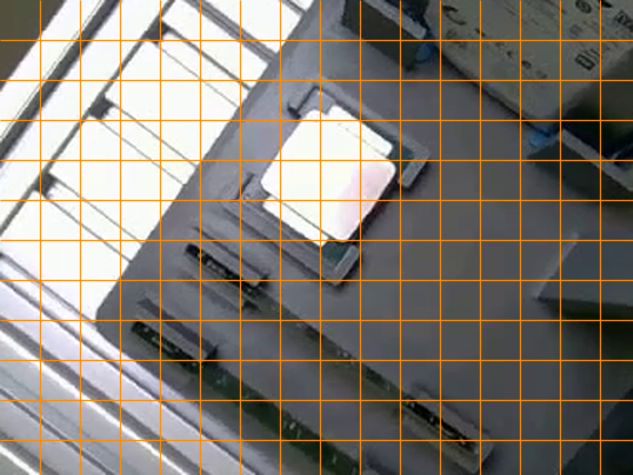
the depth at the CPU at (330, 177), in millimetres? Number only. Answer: 297
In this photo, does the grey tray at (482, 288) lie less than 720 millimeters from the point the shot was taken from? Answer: yep
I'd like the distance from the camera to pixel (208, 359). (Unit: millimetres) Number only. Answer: 301
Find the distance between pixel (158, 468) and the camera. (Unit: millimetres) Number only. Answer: 310
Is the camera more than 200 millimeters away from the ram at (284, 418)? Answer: yep
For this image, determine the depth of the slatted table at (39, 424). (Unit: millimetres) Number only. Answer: 311
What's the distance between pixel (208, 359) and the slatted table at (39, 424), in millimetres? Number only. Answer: 81
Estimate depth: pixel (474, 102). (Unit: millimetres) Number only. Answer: 314
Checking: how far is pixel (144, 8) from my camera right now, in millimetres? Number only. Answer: 323
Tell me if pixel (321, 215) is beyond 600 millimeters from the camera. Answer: nope
